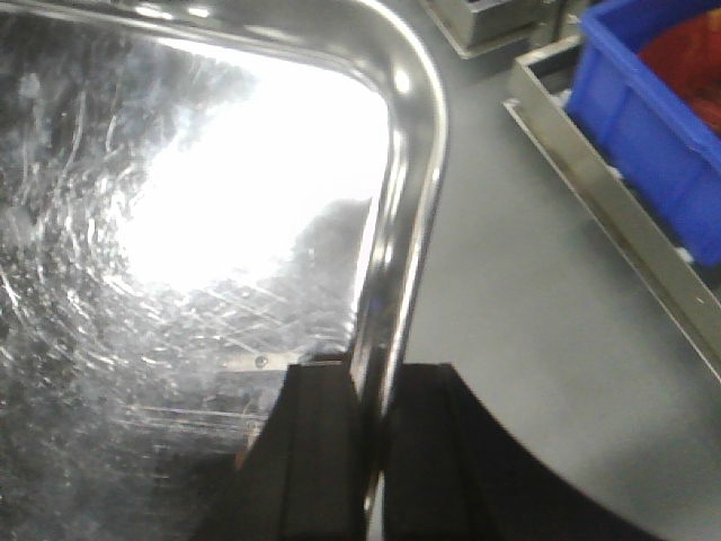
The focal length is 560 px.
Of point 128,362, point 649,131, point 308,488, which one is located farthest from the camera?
point 649,131

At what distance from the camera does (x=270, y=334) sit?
0.486 feet

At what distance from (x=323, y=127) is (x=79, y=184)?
0.066 metres

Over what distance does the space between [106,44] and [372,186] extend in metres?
0.081

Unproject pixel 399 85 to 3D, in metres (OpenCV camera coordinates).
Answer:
(0.010, -0.044, 0.148)

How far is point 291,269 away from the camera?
0.148 metres

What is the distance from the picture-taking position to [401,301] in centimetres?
13.1

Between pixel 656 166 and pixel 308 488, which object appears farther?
pixel 656 166

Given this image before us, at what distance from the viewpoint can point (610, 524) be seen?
0.065 metres

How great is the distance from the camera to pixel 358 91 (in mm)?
151

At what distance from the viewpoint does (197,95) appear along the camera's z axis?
15.2 cm

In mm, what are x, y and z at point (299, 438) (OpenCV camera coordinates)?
(-10, 30, 89)

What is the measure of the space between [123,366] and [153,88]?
0.074m

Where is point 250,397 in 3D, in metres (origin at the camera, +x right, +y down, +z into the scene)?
(-0.029, 0.039, 0.149)

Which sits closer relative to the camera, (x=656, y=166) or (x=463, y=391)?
(x=463, y=391)

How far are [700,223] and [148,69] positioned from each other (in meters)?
0.894

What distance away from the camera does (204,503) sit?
0.500ft

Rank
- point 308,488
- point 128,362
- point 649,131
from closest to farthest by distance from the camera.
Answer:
point 308,488 < point 128,362 < point 649,131

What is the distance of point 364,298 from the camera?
145 millimetres

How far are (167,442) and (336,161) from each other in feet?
0.284

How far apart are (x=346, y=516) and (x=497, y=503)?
0.020 metres

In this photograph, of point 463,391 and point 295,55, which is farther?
point 295,55

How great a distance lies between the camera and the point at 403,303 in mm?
129
